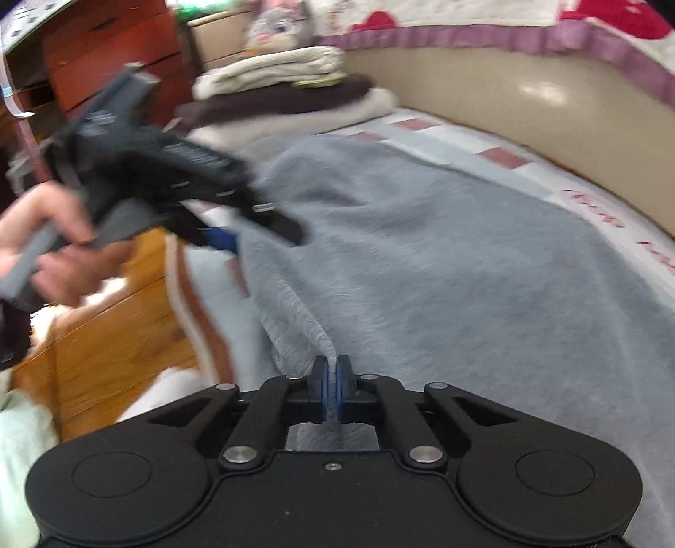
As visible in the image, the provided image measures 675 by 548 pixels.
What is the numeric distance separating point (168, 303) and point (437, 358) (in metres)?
0.252

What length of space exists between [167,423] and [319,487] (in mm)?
47

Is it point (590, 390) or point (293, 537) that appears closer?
point (293, 537)

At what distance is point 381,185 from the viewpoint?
327 millimetres

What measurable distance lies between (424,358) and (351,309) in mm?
53

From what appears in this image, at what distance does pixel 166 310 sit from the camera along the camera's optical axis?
27.8cm

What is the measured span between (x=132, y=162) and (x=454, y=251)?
239 mm

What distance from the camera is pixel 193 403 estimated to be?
7.9cm

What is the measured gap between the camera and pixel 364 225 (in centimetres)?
27.5

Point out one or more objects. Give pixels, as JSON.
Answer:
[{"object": "wooden dresser", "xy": [105, 55]}]

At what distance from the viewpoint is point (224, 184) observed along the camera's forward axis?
164 mm

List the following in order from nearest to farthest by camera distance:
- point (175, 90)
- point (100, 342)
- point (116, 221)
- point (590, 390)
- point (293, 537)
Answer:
point (293, 537) → point (590, 390) → point (116, 221) → point (100, 342) → point (175, 90)

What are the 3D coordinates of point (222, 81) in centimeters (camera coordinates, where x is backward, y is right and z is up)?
(-38.6, -16.8, 33.0)

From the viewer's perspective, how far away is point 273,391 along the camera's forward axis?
0.087 metres

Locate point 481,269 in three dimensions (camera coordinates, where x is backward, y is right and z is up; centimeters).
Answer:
(-21.8, 11.2, 1.9)

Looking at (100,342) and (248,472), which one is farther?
(100,342)

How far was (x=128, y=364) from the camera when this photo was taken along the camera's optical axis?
23.8 centimetres

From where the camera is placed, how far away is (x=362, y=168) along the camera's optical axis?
1.180 ft
